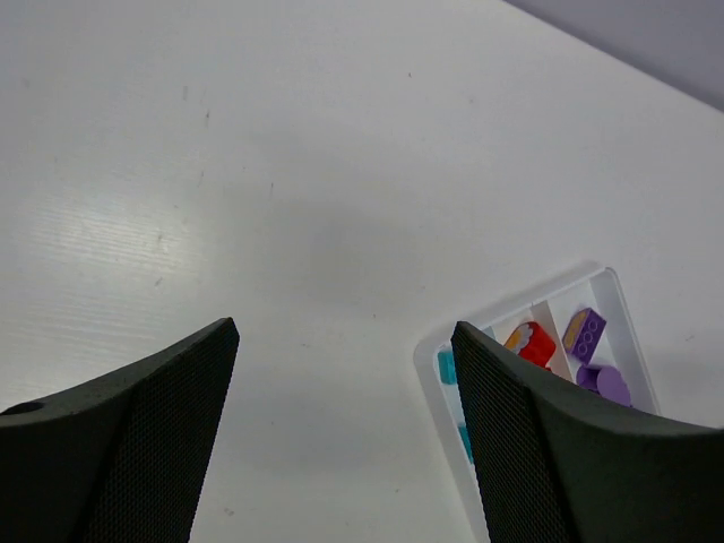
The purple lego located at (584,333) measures 4 cm across.
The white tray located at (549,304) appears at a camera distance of 52 cm.
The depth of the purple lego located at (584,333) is 51 cm.
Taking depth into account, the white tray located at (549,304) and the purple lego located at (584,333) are 5 cm apart.
